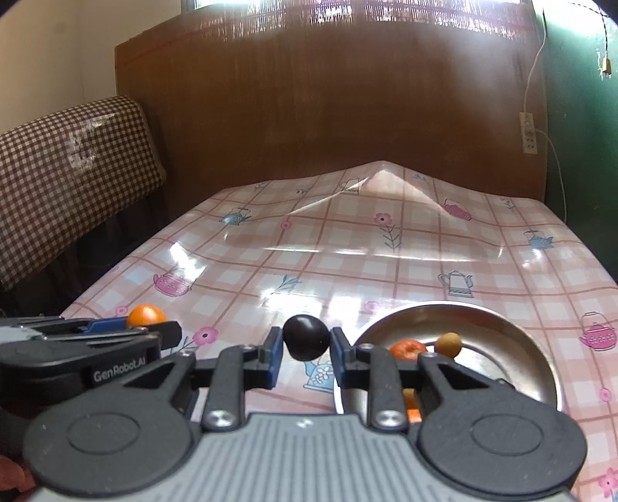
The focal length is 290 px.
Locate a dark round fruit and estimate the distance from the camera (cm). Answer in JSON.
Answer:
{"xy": [306, 337], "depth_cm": 13.2}

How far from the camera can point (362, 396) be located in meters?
0.201

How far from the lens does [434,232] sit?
398mm

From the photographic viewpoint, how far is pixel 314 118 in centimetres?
86.0

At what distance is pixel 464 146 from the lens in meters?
0.770

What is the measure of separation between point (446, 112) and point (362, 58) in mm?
315

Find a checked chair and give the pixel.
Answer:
(58, 193)

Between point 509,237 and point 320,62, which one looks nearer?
point 509,237

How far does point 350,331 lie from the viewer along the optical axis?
0.271 meters

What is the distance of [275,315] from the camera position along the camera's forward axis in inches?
11.91

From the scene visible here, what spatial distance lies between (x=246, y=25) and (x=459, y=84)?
2.451 feet

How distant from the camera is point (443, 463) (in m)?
0.041

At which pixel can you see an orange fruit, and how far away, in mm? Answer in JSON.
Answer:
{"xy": [408, 348], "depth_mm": 208}

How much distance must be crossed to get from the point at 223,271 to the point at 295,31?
86.8 cm

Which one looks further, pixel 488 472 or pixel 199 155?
pixel 199 155

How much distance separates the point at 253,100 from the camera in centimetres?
86.8

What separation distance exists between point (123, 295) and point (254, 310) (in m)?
0.178

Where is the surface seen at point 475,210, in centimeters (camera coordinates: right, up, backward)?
(29.1, 10.1, -43.9)

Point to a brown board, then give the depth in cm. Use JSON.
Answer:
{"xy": [328, 116], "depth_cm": 84.6}

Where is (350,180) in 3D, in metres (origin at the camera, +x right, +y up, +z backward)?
(0.075, 0.158, -0.497)

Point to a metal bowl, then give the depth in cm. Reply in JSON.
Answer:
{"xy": [514, 348], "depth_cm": 20.7}

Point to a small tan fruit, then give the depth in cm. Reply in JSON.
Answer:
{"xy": [449, 345], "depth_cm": 21.6}

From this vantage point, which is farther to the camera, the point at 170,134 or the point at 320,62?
the point at 170,134
